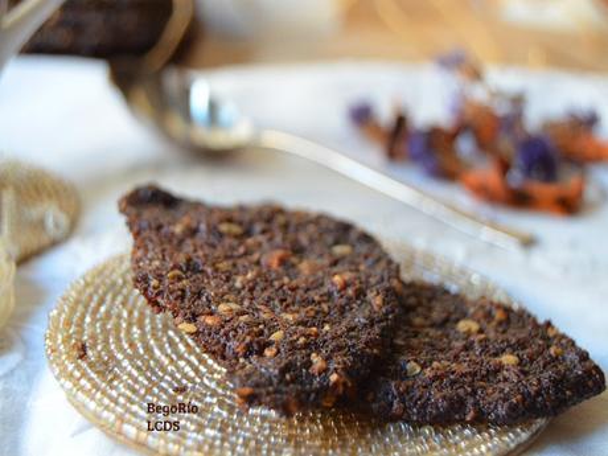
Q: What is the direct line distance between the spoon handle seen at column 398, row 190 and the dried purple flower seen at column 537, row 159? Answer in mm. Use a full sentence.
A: From the spoon handle seen at column 398, row 190 to the dried purple flower seen at column 537, row 159 it is 40 mm.
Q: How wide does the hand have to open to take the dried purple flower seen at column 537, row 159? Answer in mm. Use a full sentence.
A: For the dried purple flower seen at column 537, row 159, the width is 14 mm.
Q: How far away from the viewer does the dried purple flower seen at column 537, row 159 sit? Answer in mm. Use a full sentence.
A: The distance from the camera to the dried purple flower seen at column 537, row 159 is 373 mm.
